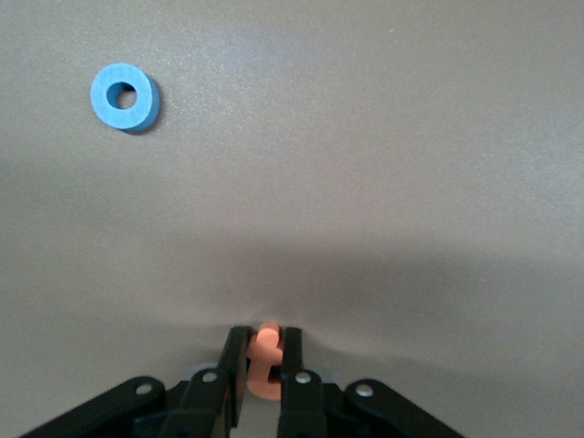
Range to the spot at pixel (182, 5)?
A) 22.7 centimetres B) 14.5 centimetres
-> B
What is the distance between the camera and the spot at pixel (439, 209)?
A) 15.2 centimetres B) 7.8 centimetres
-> A
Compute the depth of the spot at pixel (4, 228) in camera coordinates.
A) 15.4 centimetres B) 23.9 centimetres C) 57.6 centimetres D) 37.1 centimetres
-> A
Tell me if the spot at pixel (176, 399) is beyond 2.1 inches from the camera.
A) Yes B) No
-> A
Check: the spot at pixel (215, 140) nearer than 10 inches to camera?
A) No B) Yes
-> B
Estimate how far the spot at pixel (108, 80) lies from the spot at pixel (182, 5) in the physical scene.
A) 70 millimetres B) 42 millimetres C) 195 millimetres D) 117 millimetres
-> B
